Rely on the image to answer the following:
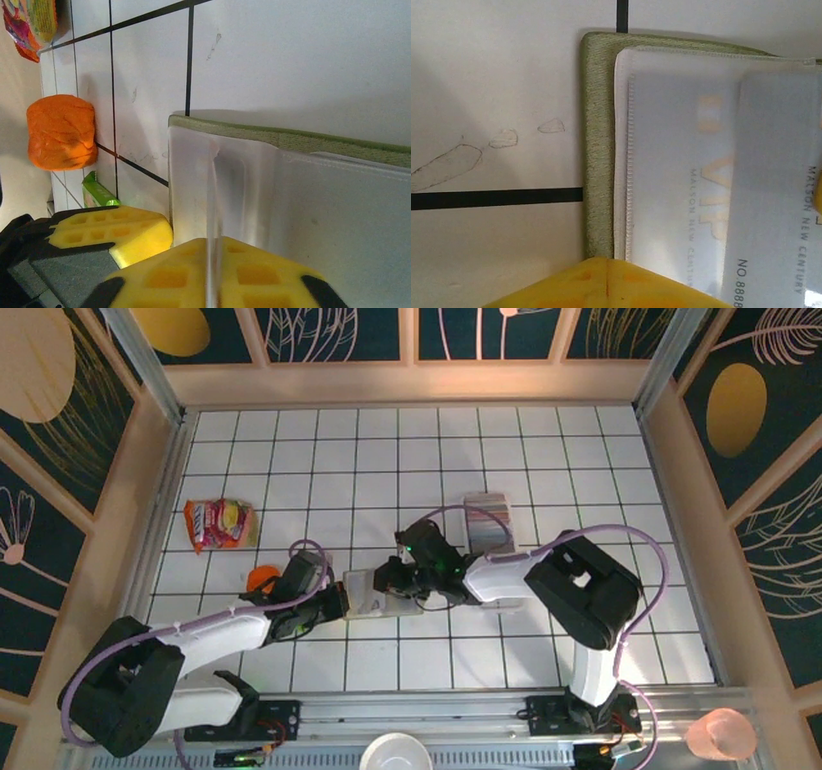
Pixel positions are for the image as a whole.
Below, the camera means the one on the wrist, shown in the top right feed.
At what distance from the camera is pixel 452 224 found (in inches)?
3.14

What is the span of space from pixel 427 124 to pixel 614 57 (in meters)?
0.052

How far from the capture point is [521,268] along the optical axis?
0.290 ft

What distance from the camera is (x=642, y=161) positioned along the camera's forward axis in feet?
0.314

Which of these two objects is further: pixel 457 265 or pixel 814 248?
pixel 814 248

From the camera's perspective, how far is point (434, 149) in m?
0.078

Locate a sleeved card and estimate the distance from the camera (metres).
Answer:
[695,193], 0.101 metres

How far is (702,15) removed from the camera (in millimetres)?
114

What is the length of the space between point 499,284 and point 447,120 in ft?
0.141

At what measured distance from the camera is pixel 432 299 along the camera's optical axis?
0.078 m

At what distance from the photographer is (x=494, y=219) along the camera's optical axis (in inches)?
3.33

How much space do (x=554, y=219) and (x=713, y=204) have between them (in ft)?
0.156

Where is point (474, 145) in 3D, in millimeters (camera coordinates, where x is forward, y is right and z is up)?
(82, -35, 2)

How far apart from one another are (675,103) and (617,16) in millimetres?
30

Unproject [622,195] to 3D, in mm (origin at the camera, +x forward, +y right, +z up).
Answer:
(95, 2, -12)

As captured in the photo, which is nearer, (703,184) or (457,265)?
(457,265)

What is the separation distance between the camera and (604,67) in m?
0.096
